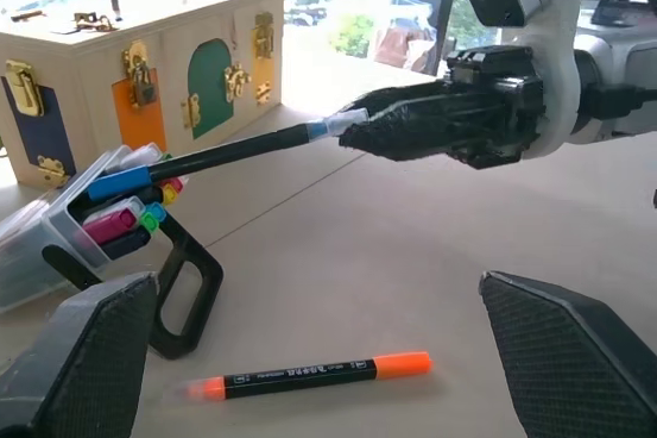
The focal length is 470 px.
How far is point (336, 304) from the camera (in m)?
0.293
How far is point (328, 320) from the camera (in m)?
0.282
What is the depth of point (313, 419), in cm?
22.9
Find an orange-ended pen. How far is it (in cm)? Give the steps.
Position in the image: (399, 365)
Edge pixels: (181, 393), (430, 361)
Size in pixels = sqrt((430 - 181)^2 + (393 - 361)^2) = 251 px
True size: about 13.1 cm
Distance = focal length * true size / size in pixels = 470 * 13.1 / 251 = 24.5 cm
